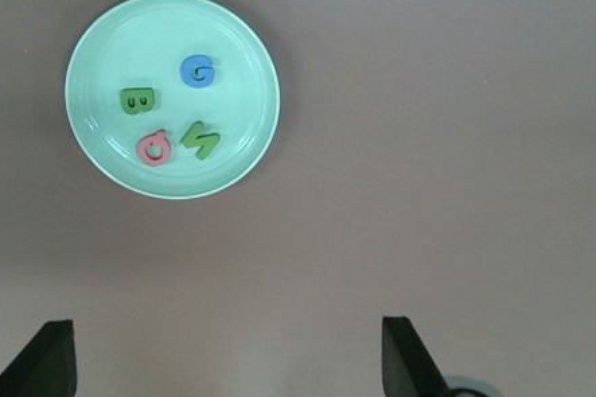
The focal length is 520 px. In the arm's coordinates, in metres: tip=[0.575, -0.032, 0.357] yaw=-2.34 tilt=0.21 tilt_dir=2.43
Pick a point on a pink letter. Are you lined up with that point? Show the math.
Pink letter: at (155, 147)
Where the gripper would land: (242, 82)
Error right in the image ~ -0.088 m
Error up in the image ~ -0.064 m
Image right, in the arm's axes = (cos(yaw), sin(yaw)) = (cos(-2.34), sin(-2.34)) = (-0.696, -0.718)
Image up, in the arm's axes = (-sin(yaw), cos(yaw)) = (0.718, -0.696)
Move = error right * image right + error up * image up = -0.088 * (-0.696, -0.718) + (-0.064) * (0.718, -0.696) = (0.015, 0.108) m
New position = tip + move = (0.575, -0.032) + (0.015, 0.108) = (0.590, 0.076) m
Distance to move = sqrt(0.015**2 + 0.108**2) = 0.109 m
Lined up (within 0.02 m)? 0.109 >= 0.02, so no
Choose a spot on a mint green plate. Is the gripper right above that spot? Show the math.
Mint green plate: at (106, 50)
Where the gripper would land: (242, 82)
Error right in the image ~ -0.126 m
Error up in the image ~ 0.032 m
Image right, in the arm's axes = (cos(yaw), sin(yaw)) = (cos(-2.34), sin(-2.34)) = (-0.696, -0.718)
Image up, in the arm's axes = (-sin(yaw), cos(yaw)) = (0.718, -0.696)
Move = error right * image right + error up * image up = -0.126 * (-0.696, -0.718) + 0.032 * (0.718, -0.696) = (0.111, 0.068) m
New position = tip + move = (0.575, -0.032) + (0.111, 0.068) = (0.686, 0.036) m
Distance to move = sqrt(0.111**2 + 0.068**2) = 0.130 m
Lined up (within 0.02 m)? 0.130 >= 0.02, so no
